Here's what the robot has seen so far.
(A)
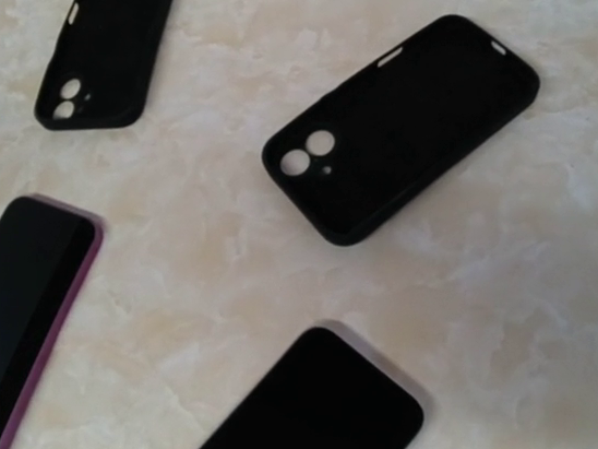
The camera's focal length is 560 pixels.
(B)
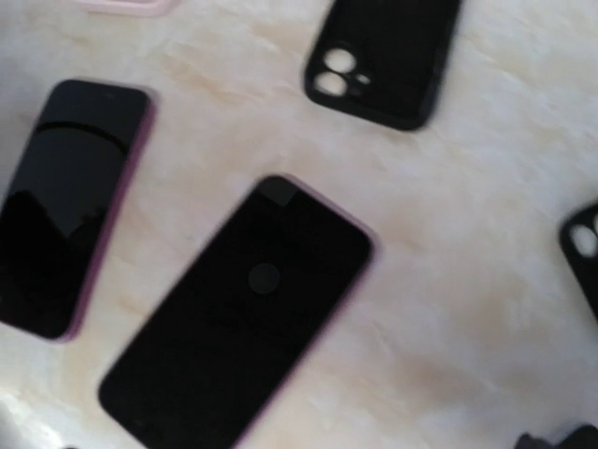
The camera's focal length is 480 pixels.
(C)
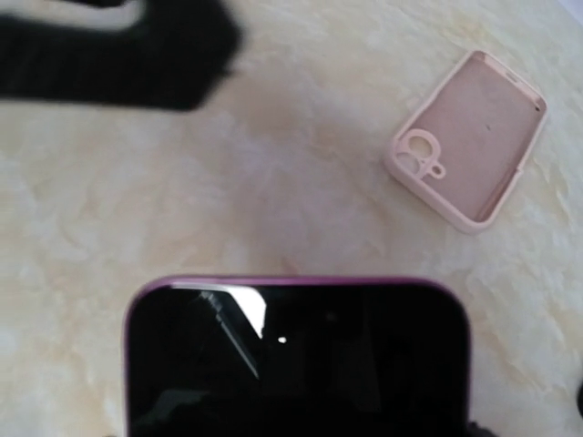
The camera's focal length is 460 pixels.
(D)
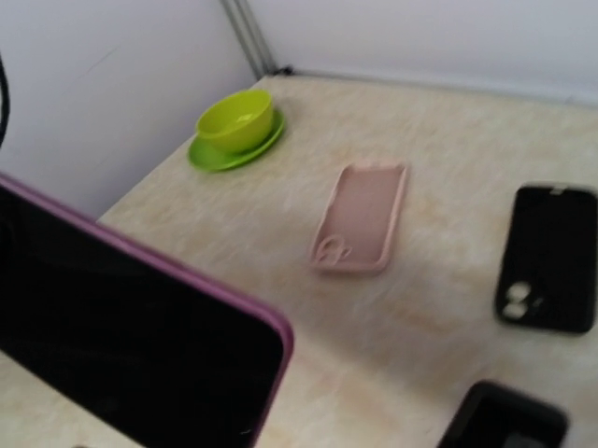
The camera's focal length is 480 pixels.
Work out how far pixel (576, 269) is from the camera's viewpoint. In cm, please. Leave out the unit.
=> 34.1
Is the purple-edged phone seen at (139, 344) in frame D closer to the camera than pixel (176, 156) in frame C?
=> Yep
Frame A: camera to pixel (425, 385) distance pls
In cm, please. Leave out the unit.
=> 24.6
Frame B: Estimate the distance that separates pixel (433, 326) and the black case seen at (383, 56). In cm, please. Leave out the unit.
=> 15.3
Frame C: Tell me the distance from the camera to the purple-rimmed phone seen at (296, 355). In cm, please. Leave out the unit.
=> 8.4
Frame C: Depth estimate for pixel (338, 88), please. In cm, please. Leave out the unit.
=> 29.2
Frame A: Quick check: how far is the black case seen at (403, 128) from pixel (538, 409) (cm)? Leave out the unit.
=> 15.6
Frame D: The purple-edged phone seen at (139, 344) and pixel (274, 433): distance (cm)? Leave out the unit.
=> 23.1
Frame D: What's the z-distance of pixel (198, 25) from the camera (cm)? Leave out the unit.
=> 77.3
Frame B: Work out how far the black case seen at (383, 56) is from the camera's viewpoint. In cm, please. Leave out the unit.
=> 26.5
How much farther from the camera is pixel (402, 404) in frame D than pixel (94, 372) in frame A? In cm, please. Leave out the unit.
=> 5.1
